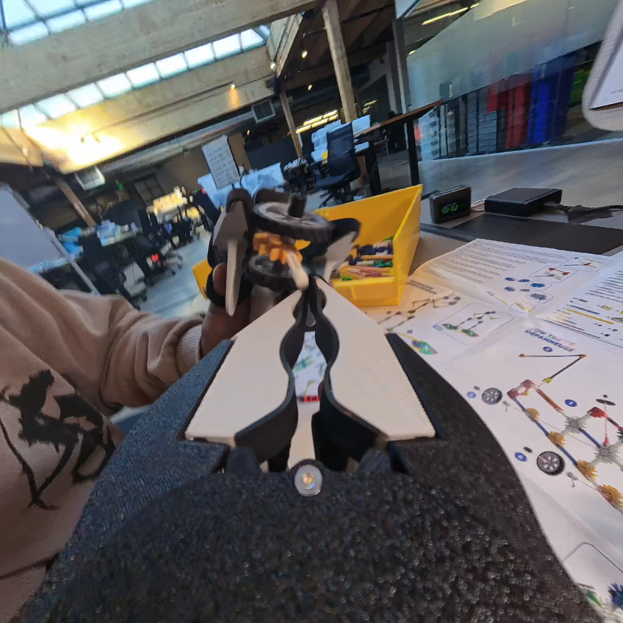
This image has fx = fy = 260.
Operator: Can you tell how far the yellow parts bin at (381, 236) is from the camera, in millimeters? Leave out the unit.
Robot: 601
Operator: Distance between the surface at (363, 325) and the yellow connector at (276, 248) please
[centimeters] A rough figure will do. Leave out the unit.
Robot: 6
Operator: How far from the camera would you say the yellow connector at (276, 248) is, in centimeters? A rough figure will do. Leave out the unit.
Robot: 13
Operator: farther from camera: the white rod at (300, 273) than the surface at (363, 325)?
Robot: Yep
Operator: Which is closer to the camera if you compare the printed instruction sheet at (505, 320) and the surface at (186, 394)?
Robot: surface at (186, 394)
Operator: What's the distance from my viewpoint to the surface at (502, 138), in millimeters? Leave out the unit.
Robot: 4106
